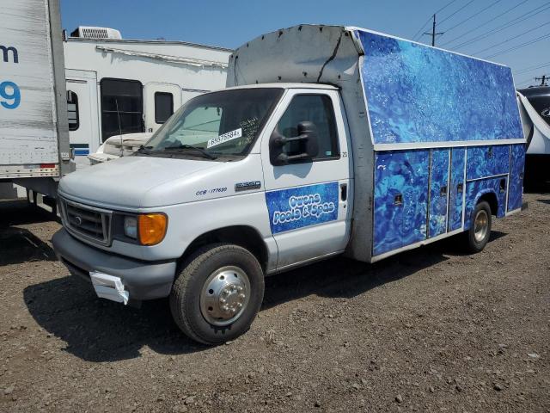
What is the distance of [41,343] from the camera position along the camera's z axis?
3861 millimetres

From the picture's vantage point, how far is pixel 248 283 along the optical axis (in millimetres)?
3994

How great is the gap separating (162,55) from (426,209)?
243 inches

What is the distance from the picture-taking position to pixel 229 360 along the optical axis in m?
3.64

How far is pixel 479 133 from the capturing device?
6.39 metres

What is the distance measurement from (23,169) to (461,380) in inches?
211

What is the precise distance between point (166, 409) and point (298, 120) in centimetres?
273

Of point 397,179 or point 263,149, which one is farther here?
point 397,179

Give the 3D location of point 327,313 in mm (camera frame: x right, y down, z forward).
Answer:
(518, 1049, 4520)

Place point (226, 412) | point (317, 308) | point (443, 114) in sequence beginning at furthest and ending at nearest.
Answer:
point (443, 114) → point (317, 308) → point (226, 412)

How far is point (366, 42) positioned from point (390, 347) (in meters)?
2.94

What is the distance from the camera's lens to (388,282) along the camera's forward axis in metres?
5.45

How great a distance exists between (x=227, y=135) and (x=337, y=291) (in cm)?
215

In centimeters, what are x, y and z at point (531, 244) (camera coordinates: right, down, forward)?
(403, 60, 724)

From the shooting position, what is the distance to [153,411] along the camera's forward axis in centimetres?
300

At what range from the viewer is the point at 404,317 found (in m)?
4.48

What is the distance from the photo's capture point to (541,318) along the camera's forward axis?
14.6 feet

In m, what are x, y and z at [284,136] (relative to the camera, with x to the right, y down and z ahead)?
(0.08, -0.64, 4.18)

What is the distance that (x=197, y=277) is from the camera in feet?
11.9

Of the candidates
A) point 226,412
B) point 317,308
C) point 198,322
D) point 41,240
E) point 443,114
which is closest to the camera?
point 226,412

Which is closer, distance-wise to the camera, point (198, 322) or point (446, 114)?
point (198, 322)

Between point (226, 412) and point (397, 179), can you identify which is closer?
point (226, 412)

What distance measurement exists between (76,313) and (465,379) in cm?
348
